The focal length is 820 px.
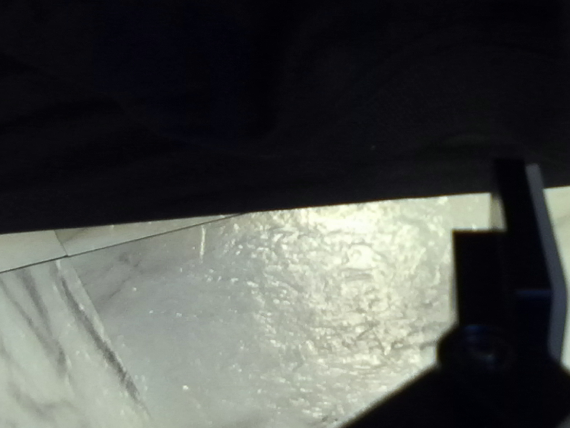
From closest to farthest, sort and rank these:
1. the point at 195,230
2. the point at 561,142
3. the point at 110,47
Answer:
the point at 561,142
the point at 110,47
the point at 195,230

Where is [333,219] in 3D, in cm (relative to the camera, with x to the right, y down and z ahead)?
(1.5, 0.2, 25.9)

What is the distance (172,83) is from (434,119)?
0.220ft

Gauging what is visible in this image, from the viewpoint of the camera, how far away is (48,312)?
31.2 cm

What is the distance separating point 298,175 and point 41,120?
8.3cm

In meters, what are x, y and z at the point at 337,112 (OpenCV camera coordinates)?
(0.013, -0.025, 0.205)

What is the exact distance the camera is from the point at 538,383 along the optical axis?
3.67 inches

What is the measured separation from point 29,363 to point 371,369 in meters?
0.130

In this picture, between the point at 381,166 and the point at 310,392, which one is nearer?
the point at 381,166

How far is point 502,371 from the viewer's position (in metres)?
0.096

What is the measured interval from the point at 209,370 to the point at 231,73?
12.6 cm

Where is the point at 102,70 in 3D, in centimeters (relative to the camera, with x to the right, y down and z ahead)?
(-4.5, -3.6, 21.9)

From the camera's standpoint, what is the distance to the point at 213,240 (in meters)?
0.277

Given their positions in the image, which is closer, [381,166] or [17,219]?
[381,166]

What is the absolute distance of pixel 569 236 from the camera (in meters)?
0.235

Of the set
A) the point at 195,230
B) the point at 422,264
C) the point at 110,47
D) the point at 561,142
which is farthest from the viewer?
the point at 195,230

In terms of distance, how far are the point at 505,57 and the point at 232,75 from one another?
6.9 centimetres

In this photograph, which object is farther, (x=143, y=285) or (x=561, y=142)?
(x=143, y=285)

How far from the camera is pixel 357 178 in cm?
24.1

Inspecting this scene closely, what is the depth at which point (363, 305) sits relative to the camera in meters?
0.268

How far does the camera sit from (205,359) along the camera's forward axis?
0.298 metres

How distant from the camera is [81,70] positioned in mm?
220

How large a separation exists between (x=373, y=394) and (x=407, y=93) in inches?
4.80
